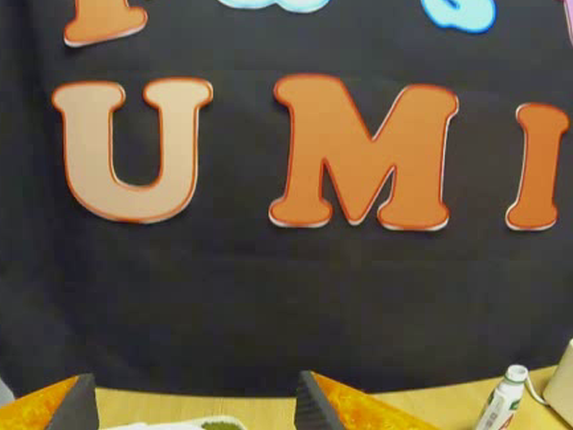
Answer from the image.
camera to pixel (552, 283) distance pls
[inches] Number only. 32.4
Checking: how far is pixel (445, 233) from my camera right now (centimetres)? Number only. 78.0
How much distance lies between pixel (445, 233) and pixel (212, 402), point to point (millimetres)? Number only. 581
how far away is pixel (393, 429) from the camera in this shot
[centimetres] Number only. 10.9
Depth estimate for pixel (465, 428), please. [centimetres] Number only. 65.2
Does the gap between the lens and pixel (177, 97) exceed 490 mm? Yes
